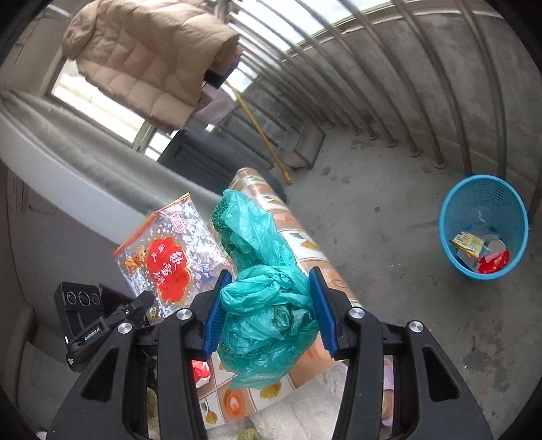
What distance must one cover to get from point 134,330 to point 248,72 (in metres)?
1.757

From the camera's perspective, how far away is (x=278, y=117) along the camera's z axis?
1576 millimetres

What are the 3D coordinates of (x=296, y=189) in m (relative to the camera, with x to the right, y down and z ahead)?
(0.177, -0.215, 1.319)

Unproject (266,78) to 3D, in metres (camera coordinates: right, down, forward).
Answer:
(-0.019, -1.106, 1.309)

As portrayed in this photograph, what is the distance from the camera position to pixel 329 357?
0.636 ft

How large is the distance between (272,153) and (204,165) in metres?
0.501

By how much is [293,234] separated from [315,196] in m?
0.780

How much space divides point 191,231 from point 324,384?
228 millimetres

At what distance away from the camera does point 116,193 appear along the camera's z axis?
0.907 metres

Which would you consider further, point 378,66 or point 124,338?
point 378,66

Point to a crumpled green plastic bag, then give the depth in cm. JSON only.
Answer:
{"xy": [264, 291], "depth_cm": 9.5}

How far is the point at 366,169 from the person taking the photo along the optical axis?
925 mm

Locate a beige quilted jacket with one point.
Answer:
(149, 61)

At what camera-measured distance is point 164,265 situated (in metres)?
0.201

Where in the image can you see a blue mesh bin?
(484, 227)

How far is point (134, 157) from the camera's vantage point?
89.9cm

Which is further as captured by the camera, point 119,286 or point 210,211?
point 119,286

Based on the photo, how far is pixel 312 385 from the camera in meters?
0.183

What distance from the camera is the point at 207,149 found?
39.98 inches

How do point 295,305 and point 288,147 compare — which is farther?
point 288,147
